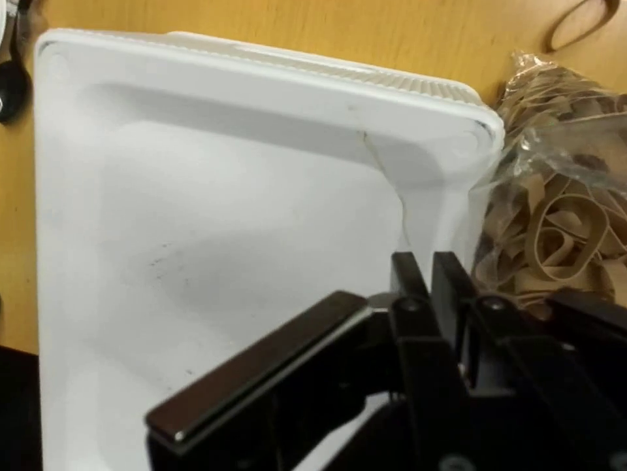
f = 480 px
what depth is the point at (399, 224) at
About 0.272 metres
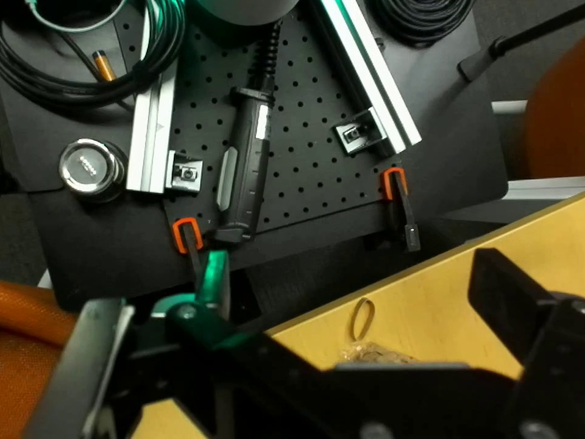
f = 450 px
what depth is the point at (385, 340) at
About 0.596 metres
